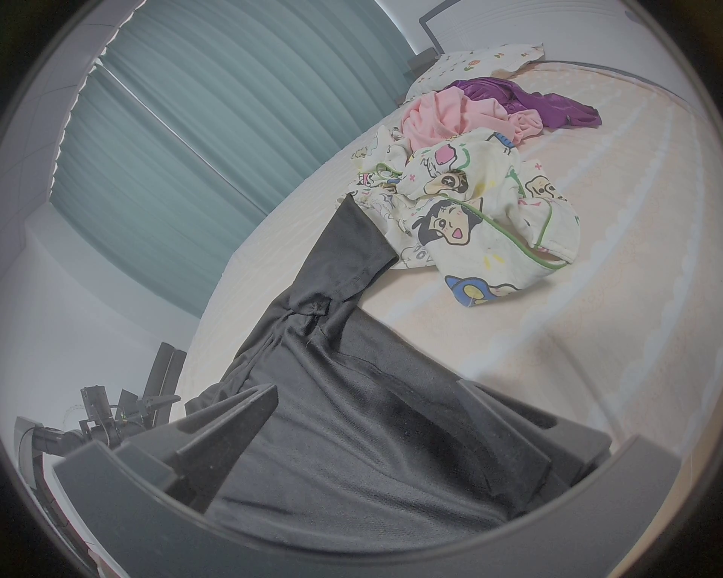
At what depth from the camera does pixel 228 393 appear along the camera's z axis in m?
0.27

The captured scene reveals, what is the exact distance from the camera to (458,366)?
4.84 inches

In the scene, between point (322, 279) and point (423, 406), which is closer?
point (423, 406)

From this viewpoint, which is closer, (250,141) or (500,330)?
(500,330)

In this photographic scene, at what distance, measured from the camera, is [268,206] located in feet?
4.59

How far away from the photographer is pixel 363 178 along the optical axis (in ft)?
0.91

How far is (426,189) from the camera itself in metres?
0.15

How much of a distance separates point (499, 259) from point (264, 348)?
305 millimetres

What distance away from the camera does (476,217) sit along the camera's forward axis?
0.11m

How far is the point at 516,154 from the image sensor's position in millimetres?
102

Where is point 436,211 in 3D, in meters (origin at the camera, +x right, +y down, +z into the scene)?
(0.055, -0.057, 0.131)

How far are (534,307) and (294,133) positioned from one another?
1592mm

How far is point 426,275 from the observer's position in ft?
0.59

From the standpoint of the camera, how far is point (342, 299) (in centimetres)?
20.1

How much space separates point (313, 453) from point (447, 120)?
0.37 m

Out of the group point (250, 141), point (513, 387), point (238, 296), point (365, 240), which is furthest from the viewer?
point (250, 141)

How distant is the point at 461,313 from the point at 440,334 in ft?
0.08

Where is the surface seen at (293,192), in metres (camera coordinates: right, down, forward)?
(-0.399, -0.572, 1.045)

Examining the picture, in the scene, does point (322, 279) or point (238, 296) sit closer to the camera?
point (322, 279)

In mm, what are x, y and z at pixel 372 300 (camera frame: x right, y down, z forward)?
(12, 12, 205)

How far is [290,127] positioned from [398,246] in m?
1.49

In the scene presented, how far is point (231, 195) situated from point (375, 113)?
125.0 cm

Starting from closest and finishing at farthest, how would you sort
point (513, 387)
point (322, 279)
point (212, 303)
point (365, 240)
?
point (513, 387)
point (365, 240)
point (322, 279)
point (212, 303)
